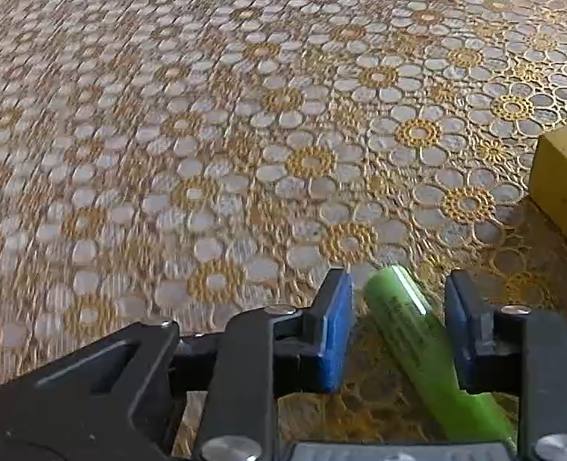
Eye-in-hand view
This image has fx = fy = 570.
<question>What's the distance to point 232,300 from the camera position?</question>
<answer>Point 232,300 sits about 19.2 cm away.</answer>
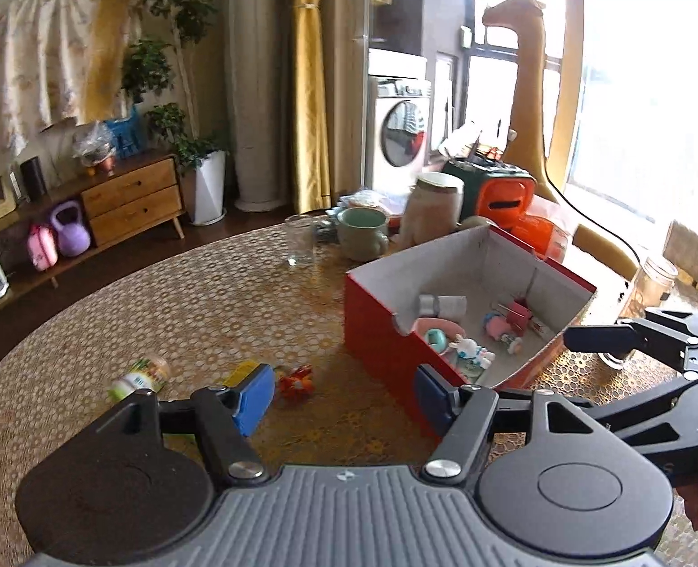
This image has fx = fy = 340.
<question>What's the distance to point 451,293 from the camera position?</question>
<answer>Point 451,293 sits about 51.4 cm away.</answer>
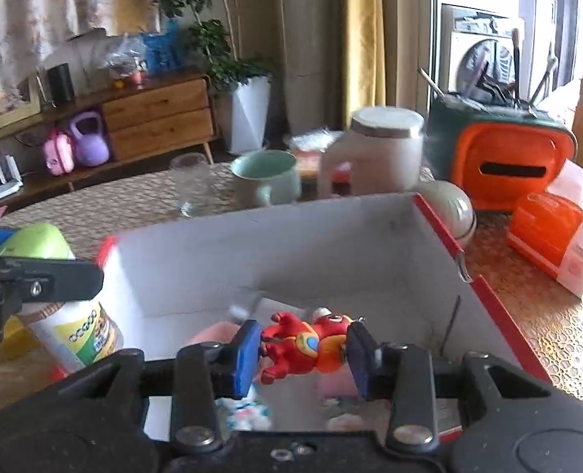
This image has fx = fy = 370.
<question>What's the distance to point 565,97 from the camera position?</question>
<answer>Point 565,97 sits about 183.2 cm away.</answer>
